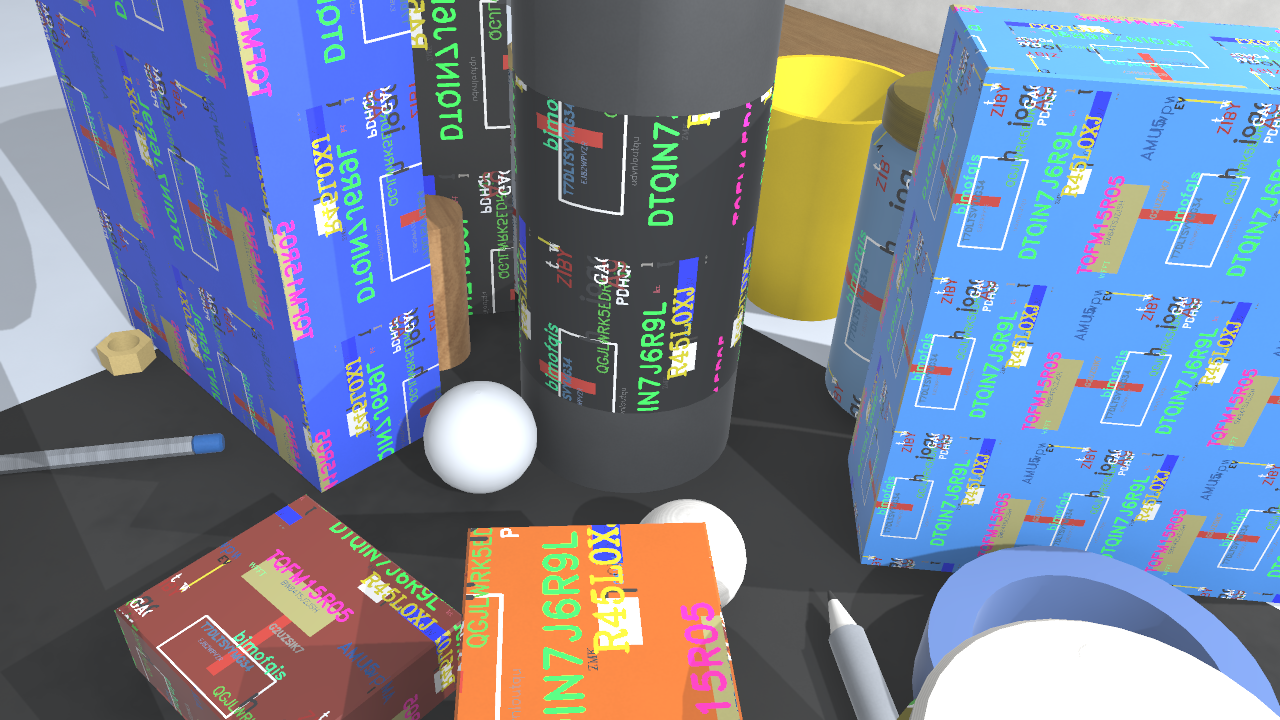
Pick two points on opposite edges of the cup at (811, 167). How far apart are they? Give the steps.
True span ~ 12.9 cm
Edges: (771, 313), (843, 57)
Span in pixels = sqrt((843 - 771)**2 + (313 - 57)**2) = 266 px
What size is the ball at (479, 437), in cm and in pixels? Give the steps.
True span ~ 4.1 cm
Edges: (423, 437), (536, 437)
Span in pixels = 536 - 423 = 113 px
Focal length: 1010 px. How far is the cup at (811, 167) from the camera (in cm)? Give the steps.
Depth = focal length * true span / span in pixels = 1010 * 12.9 / 266 = 49.0 cm
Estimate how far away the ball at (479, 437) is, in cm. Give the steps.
Depth = focal length * true span / span in pixels = 1010 * 4.1 / 113 = 36.6 cm
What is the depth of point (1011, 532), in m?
0.36
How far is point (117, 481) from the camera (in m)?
0.39
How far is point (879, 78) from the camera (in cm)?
48.8
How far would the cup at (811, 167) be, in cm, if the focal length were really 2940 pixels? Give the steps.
Depth = focal length * true span / span in pixels = 2940 * 12.9 / 266 = 142.6 cm
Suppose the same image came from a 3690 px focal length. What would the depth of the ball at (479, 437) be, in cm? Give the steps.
Depth = focal length * true span / span in pixels = 3690 * 4.1 / 113 = 133.9 cm
